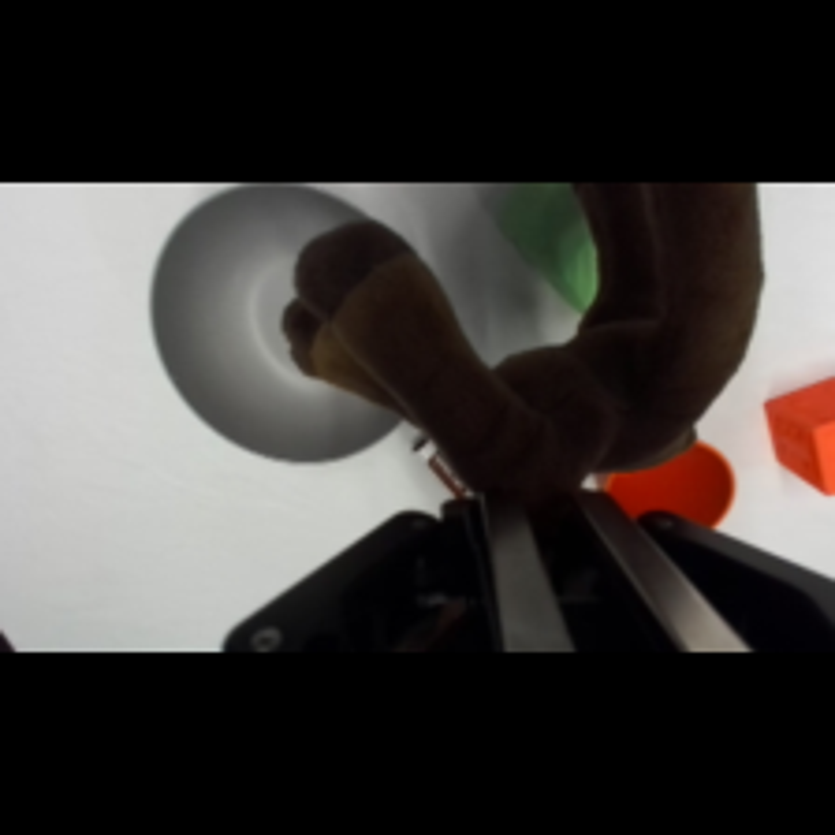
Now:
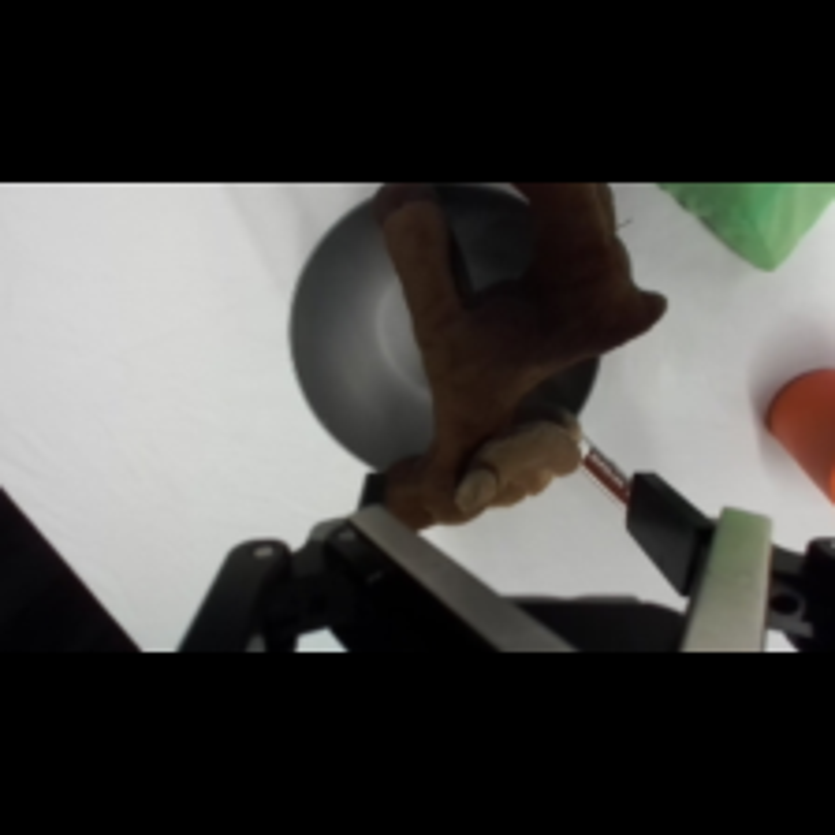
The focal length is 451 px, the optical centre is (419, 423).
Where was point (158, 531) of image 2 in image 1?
[14, 483]
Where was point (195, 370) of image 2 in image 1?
[71, 325]
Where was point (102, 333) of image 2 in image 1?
out of view
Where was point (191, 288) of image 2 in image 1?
[75, 245]
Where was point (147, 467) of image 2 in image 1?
[9, 416]
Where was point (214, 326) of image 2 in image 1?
[95, 285]
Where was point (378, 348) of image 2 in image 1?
[252, 331]
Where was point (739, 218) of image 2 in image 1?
[554, 268]
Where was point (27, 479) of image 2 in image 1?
out of view
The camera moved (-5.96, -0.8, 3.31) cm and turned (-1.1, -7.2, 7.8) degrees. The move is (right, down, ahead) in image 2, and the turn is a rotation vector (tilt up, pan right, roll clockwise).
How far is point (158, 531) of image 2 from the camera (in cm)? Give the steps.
Same point in image 1: (14, 483)
Lens distortion: small
With the camera's turn undone = (14, 483) rotated by (1.1, 7.2, -7.8) degrees = (117, 515)
Shift in x = 117 - 158 = -41 px
Pixels from centre = 117 - 419 = -302 px
Depth = (focal length · move right - pixels from centre · move ahead) / shift = (451 · (-5.96) - (-302) · 3.31) / (-41) = (-2687.96 - (-999.62)) / (-41) = -1688.34 / (-41) = 41.2 cm
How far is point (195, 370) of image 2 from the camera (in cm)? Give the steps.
Same point in image 1: (71, 325)
Lens distortion: small
With the camera's turn undone = (71, 325) rotated by (1.1, 7.2, -7.8) degrees = (143, 365)
Shift in x = 143 - 195 = -52 px
Pixels from centre = 143 - 419 = -276 px
Depth = (focal length · move right - pixels from centre · move ahead) / shift = (451 · (-5.96) - (-276) · 3.31) / (-52) = (-2687.96 - (-913.56)) / (-52) = -1774.4 / (-52) = 34.1 cm
